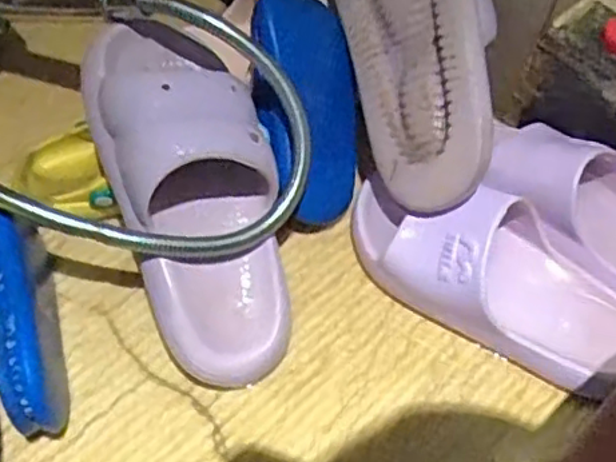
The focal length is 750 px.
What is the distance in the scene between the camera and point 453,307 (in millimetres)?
524

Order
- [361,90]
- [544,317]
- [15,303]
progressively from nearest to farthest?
[15,303] < [544,317] < [361,90]

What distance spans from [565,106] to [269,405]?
32.9cm

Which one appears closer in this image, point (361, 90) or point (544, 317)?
point (544, 317)

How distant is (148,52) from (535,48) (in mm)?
304

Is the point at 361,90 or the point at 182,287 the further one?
the point at 361,90

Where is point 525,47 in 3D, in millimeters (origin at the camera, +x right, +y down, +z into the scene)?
(183, -154, 622)

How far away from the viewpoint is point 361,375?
53.0cm

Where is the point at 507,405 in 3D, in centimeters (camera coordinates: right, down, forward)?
(14.1, 12.4, 52.5)

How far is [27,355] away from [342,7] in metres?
0.34

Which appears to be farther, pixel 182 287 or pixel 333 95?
pixel 333 95

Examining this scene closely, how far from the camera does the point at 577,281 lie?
544 mm

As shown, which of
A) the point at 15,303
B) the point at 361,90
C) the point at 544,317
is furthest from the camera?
the point at 361,90

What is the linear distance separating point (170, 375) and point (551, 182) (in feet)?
1.06

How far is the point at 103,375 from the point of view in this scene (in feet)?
1.72

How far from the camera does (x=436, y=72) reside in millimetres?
522

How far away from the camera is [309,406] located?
51.6 cm

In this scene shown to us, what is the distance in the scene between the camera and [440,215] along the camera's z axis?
52.6 cm

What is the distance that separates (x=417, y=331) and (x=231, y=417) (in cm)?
14.9

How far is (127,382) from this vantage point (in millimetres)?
522

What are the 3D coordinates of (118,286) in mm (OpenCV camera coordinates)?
(-142, 42, 565)

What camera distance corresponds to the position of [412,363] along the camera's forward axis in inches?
21.14

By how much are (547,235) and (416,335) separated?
12.4 cm
